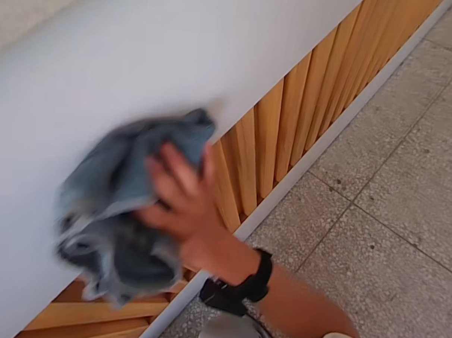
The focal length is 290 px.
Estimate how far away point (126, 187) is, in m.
0.233
